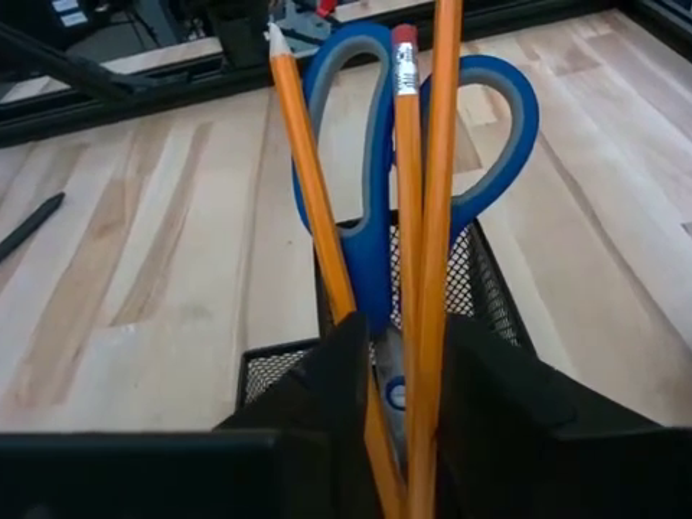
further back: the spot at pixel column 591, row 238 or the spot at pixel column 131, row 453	spot at pixel column 591, row 238
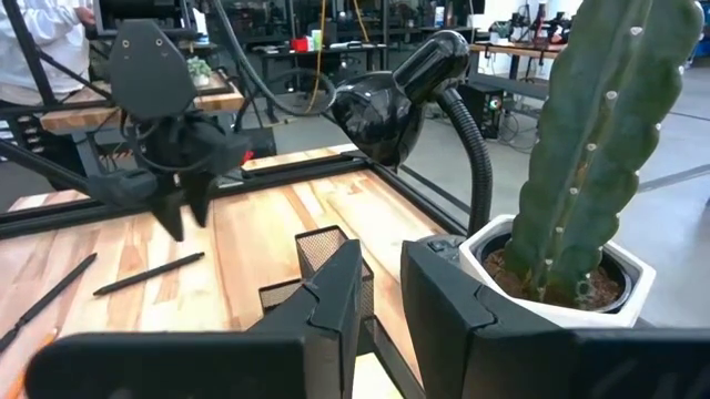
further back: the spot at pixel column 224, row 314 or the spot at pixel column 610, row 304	spot at pixel column 224, row 314
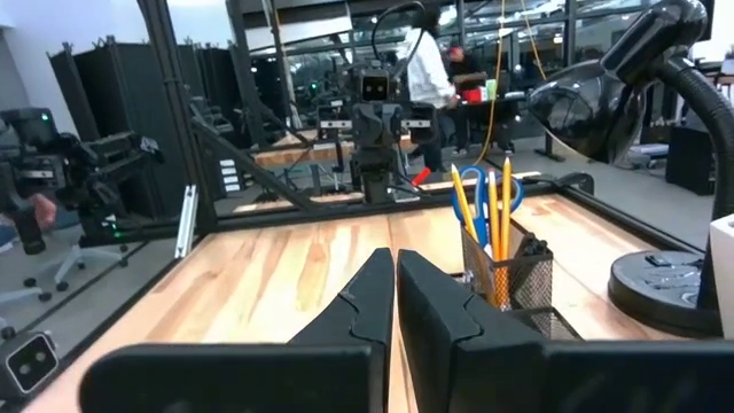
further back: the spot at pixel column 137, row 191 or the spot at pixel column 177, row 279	spot at pixel column 137, row 191
